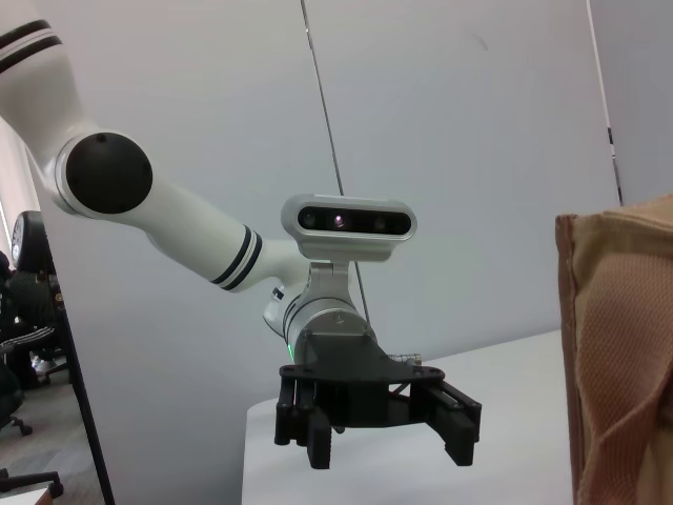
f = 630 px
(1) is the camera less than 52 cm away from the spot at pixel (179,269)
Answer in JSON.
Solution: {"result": false}
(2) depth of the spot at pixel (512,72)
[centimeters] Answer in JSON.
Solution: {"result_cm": 92}
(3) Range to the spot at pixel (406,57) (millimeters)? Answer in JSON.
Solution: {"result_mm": 895}
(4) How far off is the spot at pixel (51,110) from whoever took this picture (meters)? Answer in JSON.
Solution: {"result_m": 0.46}
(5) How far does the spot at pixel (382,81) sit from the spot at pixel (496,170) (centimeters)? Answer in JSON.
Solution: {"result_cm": 21}
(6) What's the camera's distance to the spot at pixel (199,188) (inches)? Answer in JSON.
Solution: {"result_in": 34}
